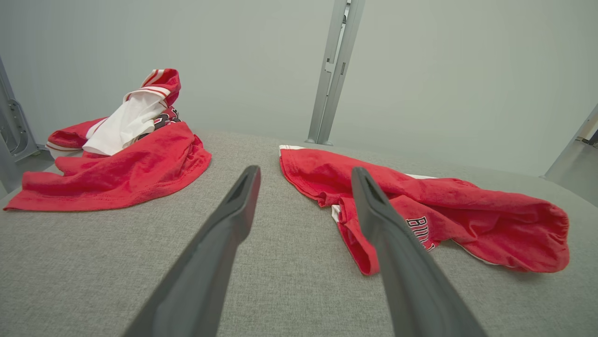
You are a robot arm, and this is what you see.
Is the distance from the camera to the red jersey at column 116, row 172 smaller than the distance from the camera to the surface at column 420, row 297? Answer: no
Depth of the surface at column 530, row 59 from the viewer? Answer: 0.683 meters
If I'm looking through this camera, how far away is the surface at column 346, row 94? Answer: 0.727 meters
